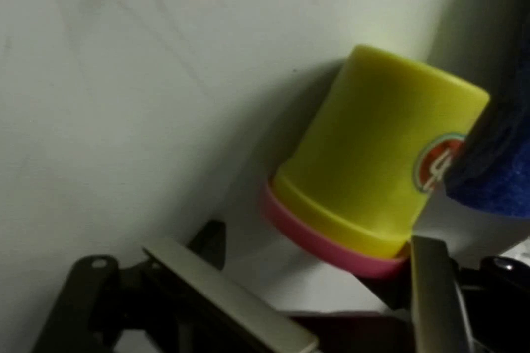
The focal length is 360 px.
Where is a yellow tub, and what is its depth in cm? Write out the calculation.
Position in the image: (357, 153)
Opposite edges: (319, 258), (419, 62)
Span in the image = √((419 − 319)² + (258 − 62)²) = 220 px
True span ≈ 5.8 cm
Distance = focal length × true span / span in the image = 360 × 5.8 / 220 = 9.5 cm
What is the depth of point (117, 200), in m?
0.148
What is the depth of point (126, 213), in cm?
15.2
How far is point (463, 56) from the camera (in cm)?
12.3
